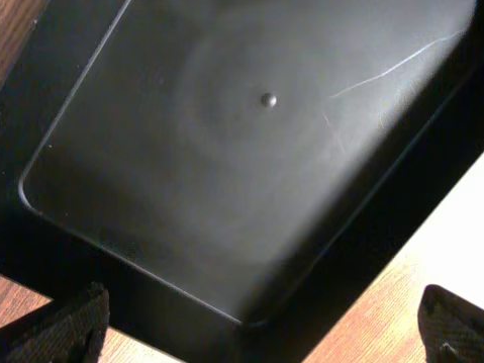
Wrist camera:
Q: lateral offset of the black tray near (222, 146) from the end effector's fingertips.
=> Something like 2.2 cm to the left.
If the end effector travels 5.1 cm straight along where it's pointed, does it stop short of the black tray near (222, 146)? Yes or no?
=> Yes
